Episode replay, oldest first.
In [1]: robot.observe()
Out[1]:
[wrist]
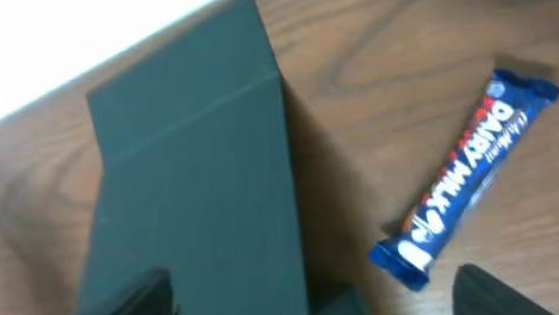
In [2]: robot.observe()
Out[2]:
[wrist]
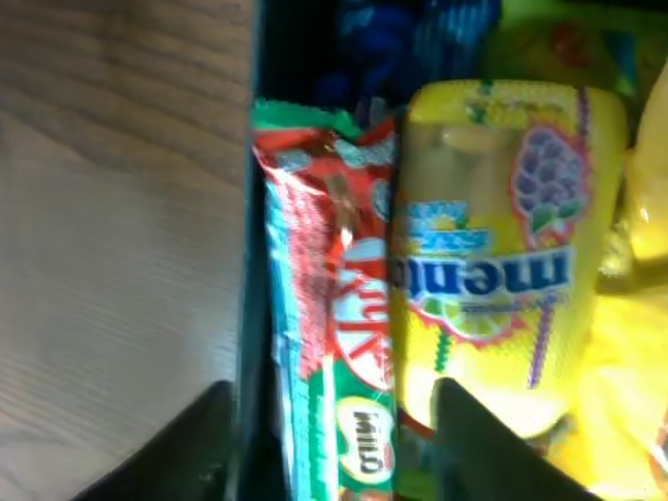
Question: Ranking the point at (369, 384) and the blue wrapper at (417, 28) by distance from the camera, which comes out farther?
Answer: The blue wrapper at (417, 28).

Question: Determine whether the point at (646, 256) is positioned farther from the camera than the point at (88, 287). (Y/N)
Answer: N.

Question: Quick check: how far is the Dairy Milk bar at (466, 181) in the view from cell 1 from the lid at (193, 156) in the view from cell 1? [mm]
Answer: 209 mm.

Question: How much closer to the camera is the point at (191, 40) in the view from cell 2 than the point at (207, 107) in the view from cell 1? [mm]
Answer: 142 mm.

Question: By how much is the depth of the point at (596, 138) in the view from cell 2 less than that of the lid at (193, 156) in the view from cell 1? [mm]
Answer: 224 mm.

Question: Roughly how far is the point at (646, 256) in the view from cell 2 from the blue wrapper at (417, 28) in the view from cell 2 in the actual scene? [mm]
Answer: 93 mm.

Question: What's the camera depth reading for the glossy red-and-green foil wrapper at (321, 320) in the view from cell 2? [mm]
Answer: 110 mm.

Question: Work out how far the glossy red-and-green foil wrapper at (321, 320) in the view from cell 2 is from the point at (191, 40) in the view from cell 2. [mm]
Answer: 146 mm.

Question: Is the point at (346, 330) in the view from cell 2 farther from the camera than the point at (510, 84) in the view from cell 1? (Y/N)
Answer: N.

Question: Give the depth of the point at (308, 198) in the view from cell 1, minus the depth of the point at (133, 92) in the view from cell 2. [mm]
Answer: 85 mm.

